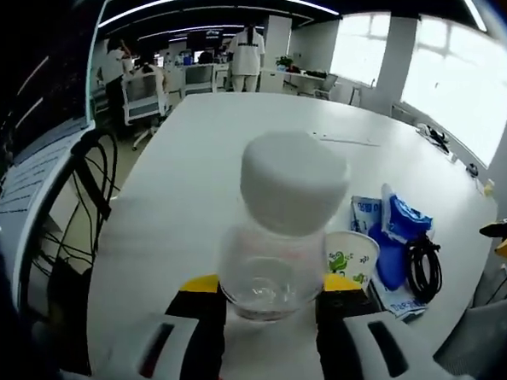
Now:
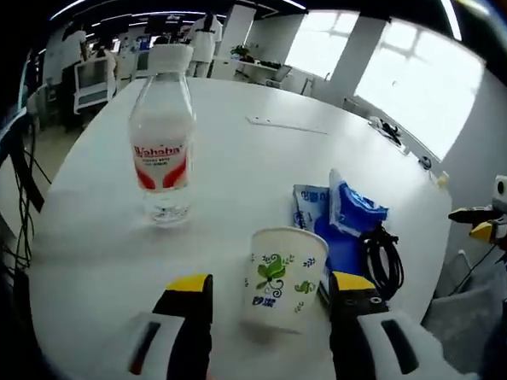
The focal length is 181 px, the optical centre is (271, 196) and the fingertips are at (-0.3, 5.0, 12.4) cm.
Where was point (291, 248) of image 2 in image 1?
[350, 247]
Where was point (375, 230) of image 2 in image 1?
[420, 239]
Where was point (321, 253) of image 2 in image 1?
[373, 252]
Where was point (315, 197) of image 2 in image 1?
[369, 208]
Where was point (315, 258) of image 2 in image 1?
[369, 256]
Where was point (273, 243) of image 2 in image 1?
[336, 243]
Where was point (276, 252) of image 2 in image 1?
[340, 250]
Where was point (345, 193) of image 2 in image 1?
[394, 204]
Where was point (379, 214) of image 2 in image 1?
[424, 224]
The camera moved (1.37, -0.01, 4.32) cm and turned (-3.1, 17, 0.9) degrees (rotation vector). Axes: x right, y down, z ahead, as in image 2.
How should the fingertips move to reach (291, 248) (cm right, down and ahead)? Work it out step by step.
In image 1: (350, 247)
Lens distortion: too large to triangulate
Depth by eye: about 13.7 cm
Right of the camera: about 1.6 cm
Down from the camera: about 4.1 cm
From the fingertips = (right, down, depth) - fingertips = (1.6, 4.1, 13.7) - (-0.3, 5.0, 12.4) = (1.9, -0.9, 1.3) cm
Between the fingers? maybe
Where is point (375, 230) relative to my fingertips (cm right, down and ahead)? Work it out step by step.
In image 1: (420, 239)
Lens distortion: too large to triangulate
Depth by eye: about 24.7 cm
Right of the camera: about 16.6 cm
Down from the camera: about 5.4 cm
From the fingertips = (right, down, depth) - fingertips = (16.6, 5.4, 24.7) - (-0.3, 5.0, 12.4) = (16.9, 0.4, 12.3) cm
Between the fingers? no
